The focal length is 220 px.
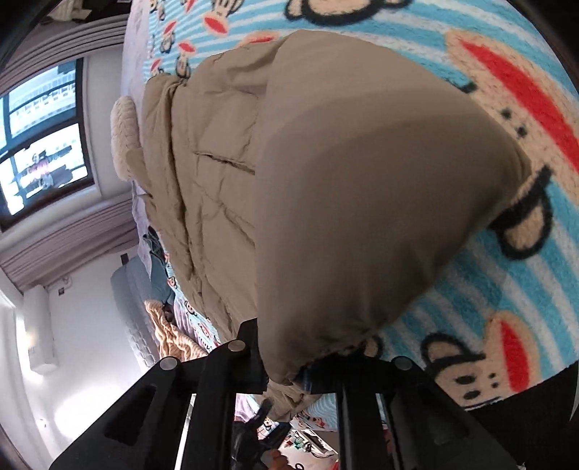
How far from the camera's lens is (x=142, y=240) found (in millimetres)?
1380

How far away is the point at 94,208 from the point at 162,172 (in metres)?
1.962

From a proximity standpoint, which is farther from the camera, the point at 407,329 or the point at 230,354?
the point at 407,329

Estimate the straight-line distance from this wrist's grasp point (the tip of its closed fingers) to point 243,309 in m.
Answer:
0.084

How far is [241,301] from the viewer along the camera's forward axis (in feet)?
0.649

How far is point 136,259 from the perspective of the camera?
5.322 feet

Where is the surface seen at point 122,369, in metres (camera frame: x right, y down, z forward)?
(-1.280, 0.955, 1.207)

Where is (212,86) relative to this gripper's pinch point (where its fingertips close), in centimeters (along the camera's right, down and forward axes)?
(-5.6, -15.9, 0.1)

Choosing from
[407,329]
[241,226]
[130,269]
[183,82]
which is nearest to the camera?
[407,329]

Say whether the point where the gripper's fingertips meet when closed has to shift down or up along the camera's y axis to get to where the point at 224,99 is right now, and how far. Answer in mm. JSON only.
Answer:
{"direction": "up", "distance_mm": 142}

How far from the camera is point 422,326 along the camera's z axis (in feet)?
0.294

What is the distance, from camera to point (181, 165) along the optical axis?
9.42 inches

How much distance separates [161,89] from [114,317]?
198.4cm

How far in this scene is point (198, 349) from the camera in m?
0.920

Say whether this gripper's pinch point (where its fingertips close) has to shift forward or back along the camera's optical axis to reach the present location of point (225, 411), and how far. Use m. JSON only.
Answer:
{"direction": "back", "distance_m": 0.081}

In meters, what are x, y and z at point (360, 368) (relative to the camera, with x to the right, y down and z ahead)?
(0.026, 0.042, 0.067)

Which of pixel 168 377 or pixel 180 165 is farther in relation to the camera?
pixel 180 165

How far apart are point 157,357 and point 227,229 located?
59.54 inches

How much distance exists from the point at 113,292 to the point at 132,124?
1549 millimetres

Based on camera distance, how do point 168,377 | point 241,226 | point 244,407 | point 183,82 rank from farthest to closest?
point 244,407, point 183,82, point 241,226, point 168,377

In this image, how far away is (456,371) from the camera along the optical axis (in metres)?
0.075

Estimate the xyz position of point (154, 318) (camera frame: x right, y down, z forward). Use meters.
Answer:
(-0.776, 0.422, 1.119)

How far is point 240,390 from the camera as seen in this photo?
6.6 centimetres

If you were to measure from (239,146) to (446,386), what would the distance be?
0.189 m

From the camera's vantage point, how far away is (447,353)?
7.9 cm

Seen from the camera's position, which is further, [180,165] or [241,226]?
[180,165]

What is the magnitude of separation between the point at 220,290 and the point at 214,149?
168 mm
